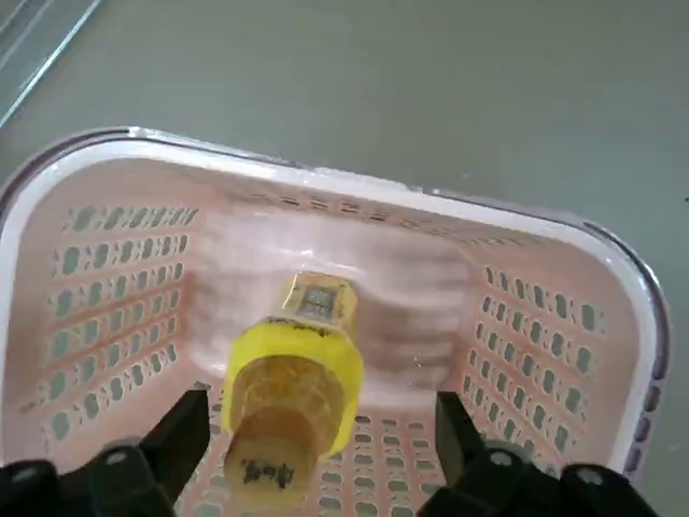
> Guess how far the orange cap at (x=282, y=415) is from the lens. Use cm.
14.4
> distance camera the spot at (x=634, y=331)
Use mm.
180
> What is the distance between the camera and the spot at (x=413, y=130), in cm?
33.7
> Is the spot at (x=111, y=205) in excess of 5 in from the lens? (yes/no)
Yes
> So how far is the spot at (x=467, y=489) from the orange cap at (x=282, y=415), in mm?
76
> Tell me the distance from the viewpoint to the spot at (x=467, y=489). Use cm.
8.4
